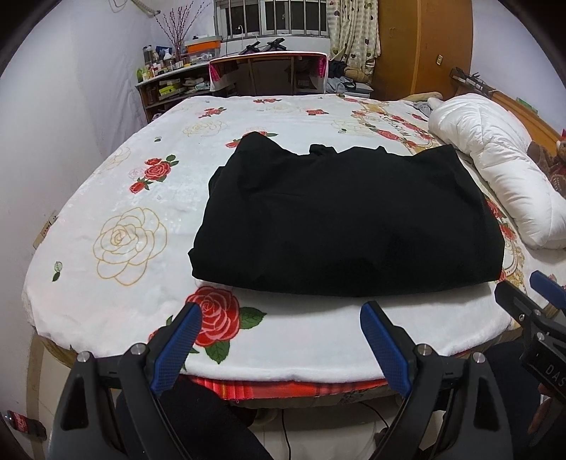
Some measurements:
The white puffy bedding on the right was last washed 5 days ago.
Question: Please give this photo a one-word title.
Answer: Laundry

Question: Measure the point at 332,253 to the desk @ 269,71, straight line.
Answer: about 76.5 inches

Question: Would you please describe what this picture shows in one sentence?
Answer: A black garment lies spread out on a white, rose-patterned cover in a room, with robotic grippers in the foreground and a white bundle of bedding to the right.

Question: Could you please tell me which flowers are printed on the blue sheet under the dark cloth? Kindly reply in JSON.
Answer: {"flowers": "roses", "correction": "The sheet is white, not blue."}

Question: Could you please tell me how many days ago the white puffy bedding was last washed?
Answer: It was last washed 5 days ago.

Question: Need depth of the point at 173,249 from the camera.
Answer: about 14.3 inches

Question: Estimate the distance between the camera and the point at 314,229.
Answer: about 10.5 inches

Question: Can you tell how far the rose-patterned bed cover @ 134,234 is from the camera?
Answer: about 15.0 inches

